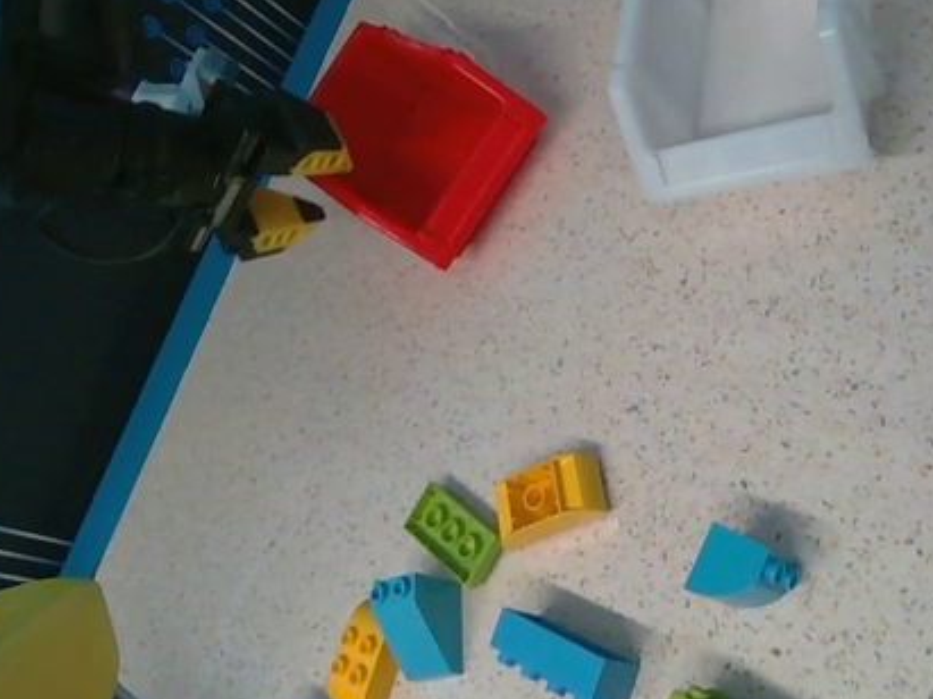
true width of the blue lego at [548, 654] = 26 millimeters
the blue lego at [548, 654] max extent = 70 millimeters
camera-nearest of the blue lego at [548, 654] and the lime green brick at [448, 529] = The blue lego
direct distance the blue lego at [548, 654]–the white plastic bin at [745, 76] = 329 millimeters
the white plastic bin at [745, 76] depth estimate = 508 millimeters
